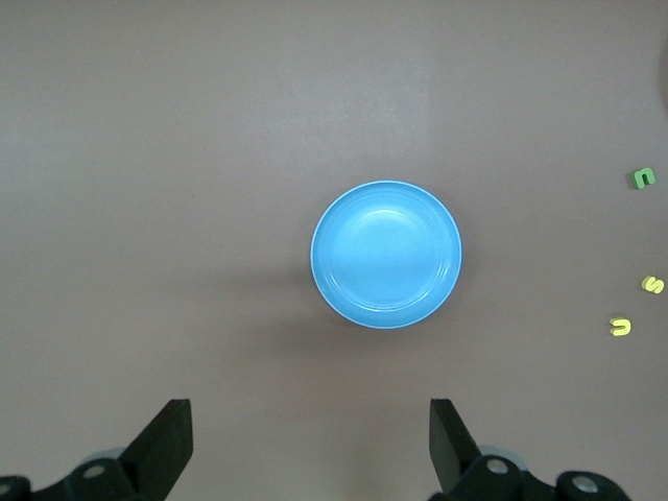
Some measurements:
hand move to the blue plate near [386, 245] (cm; use signs: + is right and up and forward) = 7.6, 4.1, 38.5
